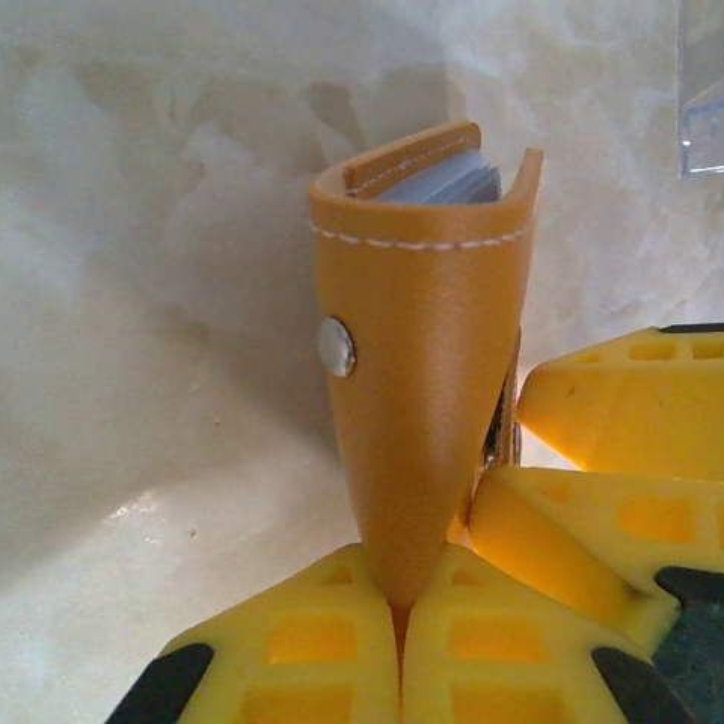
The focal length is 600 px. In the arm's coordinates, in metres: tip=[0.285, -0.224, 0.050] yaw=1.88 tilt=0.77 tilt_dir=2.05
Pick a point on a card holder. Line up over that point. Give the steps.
Card holder: pixel (423, 347)
Going straight down, the gripper lands at: (275, 495)
Offset right in the image ≈ -0.012 m (as if seen from straight overhead; perspective puts the point's pixel right of the landing spot)
Offset up in the image ≈ 0.045 m
Image right, in the arm's axes = (cos(yaw), sin(yaw)) = (cos(1.88), sin(1.88)) = (-0.304, 0.953)
Image up, in the arm's axes = (-sin(yaw), cos(yaw)) = (-0.953, -0.304)
Move = offset right × image right + offset up × image up = -0.012 × (-0.304, 0.953) + 0.045 × (-0.953, -0.304) = (-0.039, -0.025) m
Goal = tip + move = (0.285, -0.224) + (-0.039, -0.025) = (0.246, -0.249) m
Length of the move = √((-0.039)² + (-0.025)²) = 0.046 m
Lined up before the move (within 0.02 m)? 0.046 ≥ 0.02, so no
